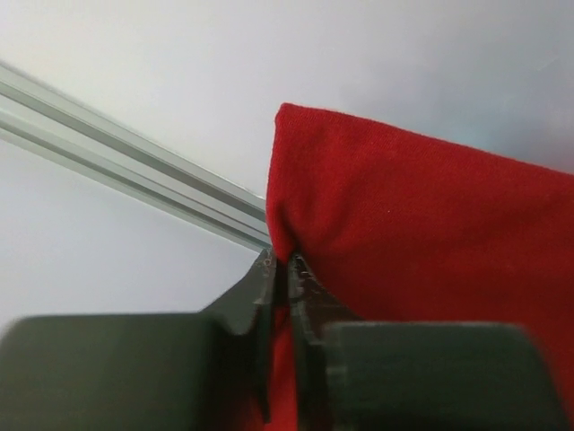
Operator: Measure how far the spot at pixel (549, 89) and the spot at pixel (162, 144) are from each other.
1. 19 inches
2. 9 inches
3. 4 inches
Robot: 2
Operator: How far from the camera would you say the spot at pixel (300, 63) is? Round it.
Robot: 7 inches
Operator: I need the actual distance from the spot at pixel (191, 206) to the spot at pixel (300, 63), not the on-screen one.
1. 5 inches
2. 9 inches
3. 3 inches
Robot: 1
